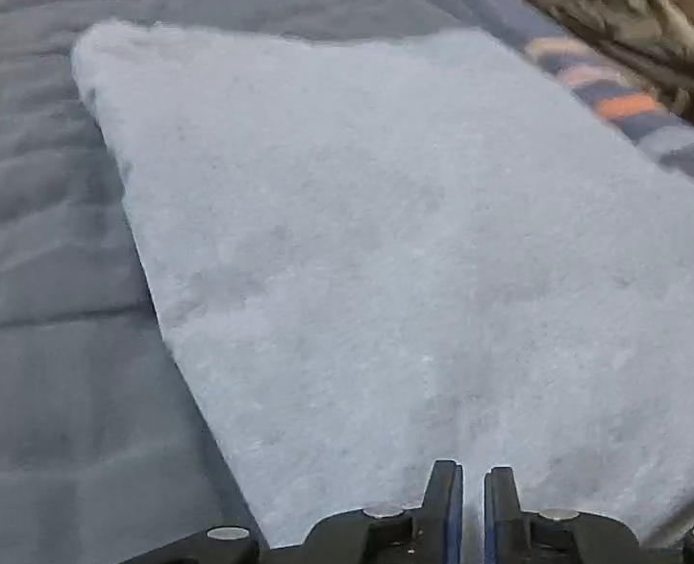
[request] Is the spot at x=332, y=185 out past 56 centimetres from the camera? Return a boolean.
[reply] false
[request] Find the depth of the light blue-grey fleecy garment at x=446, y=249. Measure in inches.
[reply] 9.7 inches
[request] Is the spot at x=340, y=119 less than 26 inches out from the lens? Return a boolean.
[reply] true
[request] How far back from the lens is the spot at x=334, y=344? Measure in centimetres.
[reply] 21.4 centimetres
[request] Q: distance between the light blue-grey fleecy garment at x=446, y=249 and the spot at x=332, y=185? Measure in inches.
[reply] 2.0 inches
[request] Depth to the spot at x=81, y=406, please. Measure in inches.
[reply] 7.6 inches
